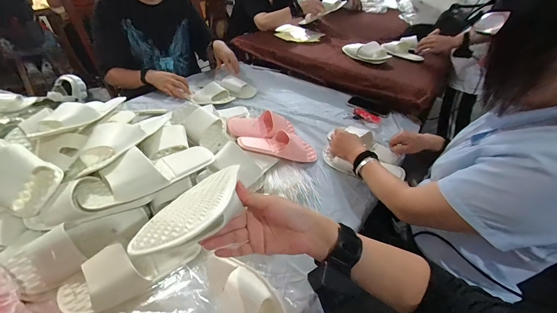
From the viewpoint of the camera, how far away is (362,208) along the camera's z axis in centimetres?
66.0

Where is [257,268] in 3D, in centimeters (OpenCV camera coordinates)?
(-4.1, 22.2, 51.6)

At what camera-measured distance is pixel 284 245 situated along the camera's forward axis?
0.34 meters

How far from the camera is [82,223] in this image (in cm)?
49.7

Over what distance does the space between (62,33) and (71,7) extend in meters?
1.25

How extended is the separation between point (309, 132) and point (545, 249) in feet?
1.98

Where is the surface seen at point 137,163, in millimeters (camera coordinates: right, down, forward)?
(-280, 15, 515)

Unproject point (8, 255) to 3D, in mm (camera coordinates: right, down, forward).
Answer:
(-483, 177, 464)

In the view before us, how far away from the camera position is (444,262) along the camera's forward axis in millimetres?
565

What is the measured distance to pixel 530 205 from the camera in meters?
0.39

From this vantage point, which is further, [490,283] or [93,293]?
[490,283]

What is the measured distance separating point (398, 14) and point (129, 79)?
5.002 feet

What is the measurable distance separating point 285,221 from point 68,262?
40.8 cm

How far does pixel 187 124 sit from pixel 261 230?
1.439 feet

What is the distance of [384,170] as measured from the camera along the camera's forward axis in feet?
2.02

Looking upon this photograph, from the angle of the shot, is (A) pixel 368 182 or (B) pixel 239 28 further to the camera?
(B) pixel 239 28

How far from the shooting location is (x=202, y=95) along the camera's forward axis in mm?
974

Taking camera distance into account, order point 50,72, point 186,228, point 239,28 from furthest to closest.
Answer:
point 50,72 > point 239,28 > point 186,228

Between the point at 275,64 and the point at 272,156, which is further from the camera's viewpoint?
the point at 275,64

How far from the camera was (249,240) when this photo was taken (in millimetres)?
350

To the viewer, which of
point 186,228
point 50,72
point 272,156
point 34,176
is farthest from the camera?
point 50,72

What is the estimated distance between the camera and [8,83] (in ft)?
5.89

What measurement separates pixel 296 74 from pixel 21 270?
40.97 inches
